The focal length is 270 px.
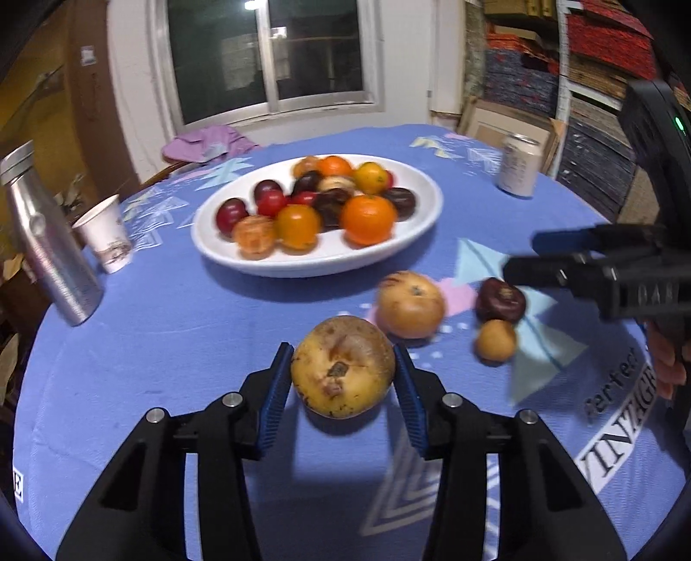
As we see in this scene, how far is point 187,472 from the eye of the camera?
0.105 m

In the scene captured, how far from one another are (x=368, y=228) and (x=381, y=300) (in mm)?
70

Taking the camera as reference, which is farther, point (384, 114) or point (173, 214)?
point (384, 114)

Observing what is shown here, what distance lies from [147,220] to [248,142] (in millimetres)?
726

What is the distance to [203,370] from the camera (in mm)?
157

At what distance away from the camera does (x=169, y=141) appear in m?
1.018

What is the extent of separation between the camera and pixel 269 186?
0.878ft

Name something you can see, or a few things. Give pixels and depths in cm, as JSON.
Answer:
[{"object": "tan striped fruit", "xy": [410, 304], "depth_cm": 15.2}, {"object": "blue tablecloth", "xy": [172, 345], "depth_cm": 17.1}, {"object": "dark purple fruit", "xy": [501, 299], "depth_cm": 16.1}, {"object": "blotchy yellow-brown fruit", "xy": [343, 373], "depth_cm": 9.8}, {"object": "white plate", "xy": [318, 263], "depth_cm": 16.9}, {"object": "small orange fruit", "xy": [495, 340], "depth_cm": 13.8}]

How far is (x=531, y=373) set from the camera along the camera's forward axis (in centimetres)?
13.7

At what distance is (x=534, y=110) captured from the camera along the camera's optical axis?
85.7 centimetres

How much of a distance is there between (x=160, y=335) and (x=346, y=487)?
178mm

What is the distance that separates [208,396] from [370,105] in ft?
5.028

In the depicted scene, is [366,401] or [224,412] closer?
[224,412]

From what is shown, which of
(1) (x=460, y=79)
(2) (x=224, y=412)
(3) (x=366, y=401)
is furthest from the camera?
(1) (x=460, y=79)

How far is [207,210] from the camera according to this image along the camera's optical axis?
10.33 inches

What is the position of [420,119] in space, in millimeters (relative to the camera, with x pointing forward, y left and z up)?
(1291, -463, 965)

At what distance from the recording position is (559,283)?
9.6 centimetres

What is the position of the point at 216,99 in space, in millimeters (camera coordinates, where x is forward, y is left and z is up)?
(1052, 671, 990)
